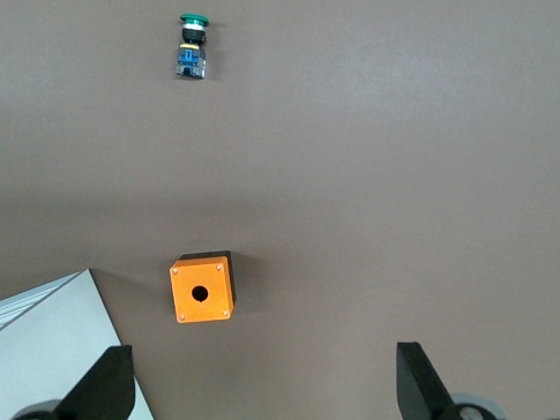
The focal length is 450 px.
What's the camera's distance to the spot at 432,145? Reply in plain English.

60.6 cm.

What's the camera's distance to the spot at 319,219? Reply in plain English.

63.3 cm.

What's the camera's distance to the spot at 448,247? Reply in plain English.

63.1 cm.

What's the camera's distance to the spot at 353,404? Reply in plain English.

68.3 cm.

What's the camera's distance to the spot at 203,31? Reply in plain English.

57.3 cm.

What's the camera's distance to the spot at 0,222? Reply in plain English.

65.6 cm.

